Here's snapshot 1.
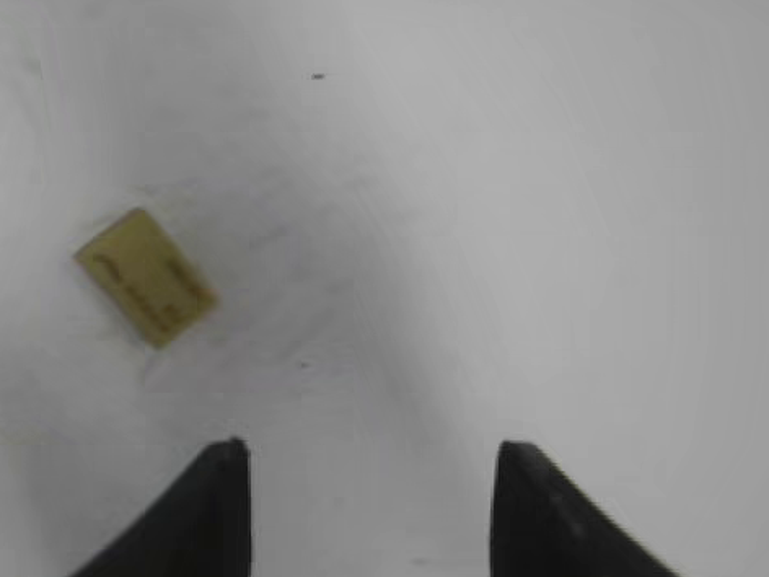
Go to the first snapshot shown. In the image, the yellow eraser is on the left.
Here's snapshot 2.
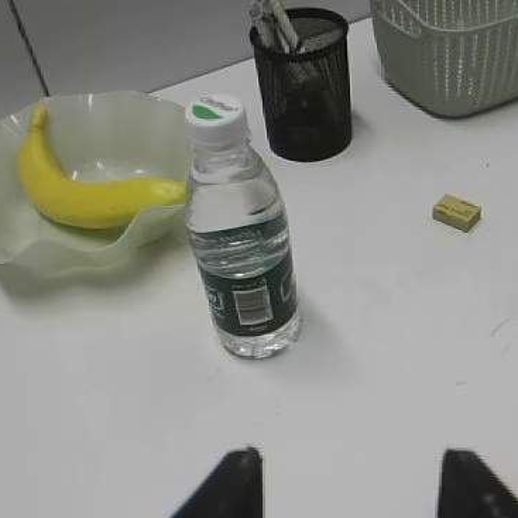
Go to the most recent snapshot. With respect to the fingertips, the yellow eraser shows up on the right side of the frame.
